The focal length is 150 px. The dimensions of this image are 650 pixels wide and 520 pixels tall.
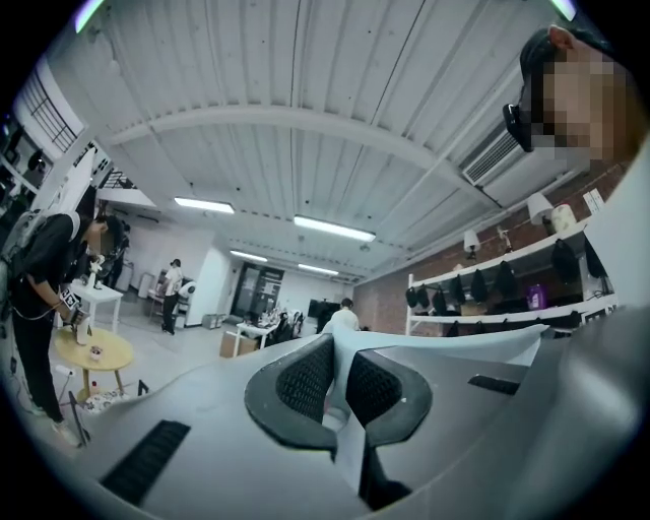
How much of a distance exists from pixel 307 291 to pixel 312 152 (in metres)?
4.54

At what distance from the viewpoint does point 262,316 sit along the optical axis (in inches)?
141.64

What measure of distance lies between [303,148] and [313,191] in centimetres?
66.9

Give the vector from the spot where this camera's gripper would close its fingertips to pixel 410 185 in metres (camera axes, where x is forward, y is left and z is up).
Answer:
(1.543, -0.979, 0.950)

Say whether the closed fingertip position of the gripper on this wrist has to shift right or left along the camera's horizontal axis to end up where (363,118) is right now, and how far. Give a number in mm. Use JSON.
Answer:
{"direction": "right", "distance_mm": 284}

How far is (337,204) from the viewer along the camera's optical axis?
227.0 cm

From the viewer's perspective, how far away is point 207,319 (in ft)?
12.18

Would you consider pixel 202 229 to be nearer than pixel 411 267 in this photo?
No

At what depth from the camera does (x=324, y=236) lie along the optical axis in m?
3.34

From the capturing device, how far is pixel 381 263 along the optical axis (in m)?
4.33

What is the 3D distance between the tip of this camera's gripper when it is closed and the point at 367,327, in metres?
4.63

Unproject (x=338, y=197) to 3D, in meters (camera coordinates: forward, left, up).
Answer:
(2.121, -0.127, 0.879)

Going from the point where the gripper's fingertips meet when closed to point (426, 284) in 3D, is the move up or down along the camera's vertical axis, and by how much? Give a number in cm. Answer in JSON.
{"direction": "down", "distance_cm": 25.9}

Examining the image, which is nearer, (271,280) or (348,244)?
(348,244)

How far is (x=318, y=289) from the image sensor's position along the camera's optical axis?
547.9 cm

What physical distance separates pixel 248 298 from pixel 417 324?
511.8 cm

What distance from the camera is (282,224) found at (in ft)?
10.21

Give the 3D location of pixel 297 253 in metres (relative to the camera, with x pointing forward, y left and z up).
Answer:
(4.737, 1.022, 0.164)

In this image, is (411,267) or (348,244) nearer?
(411,267)

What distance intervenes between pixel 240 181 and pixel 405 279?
3572 millimetres

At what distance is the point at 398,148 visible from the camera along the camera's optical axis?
3.596 ft

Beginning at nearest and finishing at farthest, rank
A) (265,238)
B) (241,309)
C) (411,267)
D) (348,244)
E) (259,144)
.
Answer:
(259,144) < (411,267) < (348,244) < (265,238) < (241,309)

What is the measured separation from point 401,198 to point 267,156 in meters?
1.80

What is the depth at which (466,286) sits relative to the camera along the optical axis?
133.1cm

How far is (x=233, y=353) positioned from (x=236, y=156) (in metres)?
3.30

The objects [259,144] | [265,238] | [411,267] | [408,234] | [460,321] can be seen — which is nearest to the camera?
[460,321]

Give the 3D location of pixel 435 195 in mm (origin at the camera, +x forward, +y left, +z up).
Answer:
(1689, -1364, 820)
